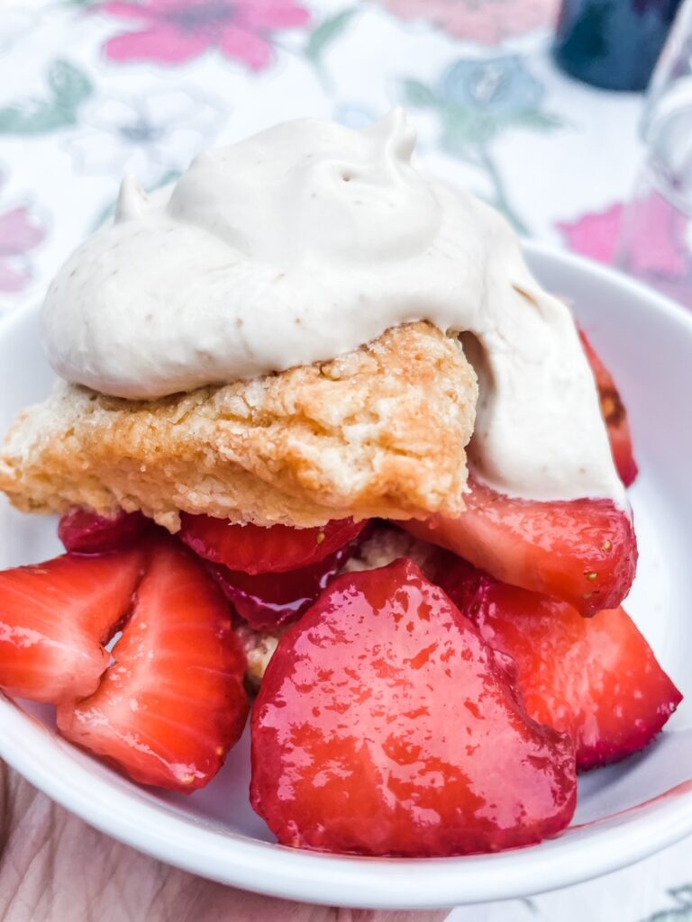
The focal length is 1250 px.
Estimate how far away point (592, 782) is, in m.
0.148
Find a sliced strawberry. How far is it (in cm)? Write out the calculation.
Location: (400, 731)
Edges: (273, 656), (564, 825)
Size in the image = √((564 − 273)² + (825 − 656)²) = 337 px
Physical size ≈ 3.6 cm
Distance = focal length × physical size / size in the image = 1250 × 3.6 / 337 = 13.4 cm
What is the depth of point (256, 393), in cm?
13.9
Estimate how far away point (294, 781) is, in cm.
13.5
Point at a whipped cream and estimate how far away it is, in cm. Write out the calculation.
Location: (329, 294)
Edges: (98, 234), (587, 363)
Size in the image = √((587 − 98)² + (363 − 234)²) = 506 px
Physical size ≈ 5.9 cm
Distance = focal length × physical size / size in the image = 1250 × 5.9 / 506 = 14.6 cm
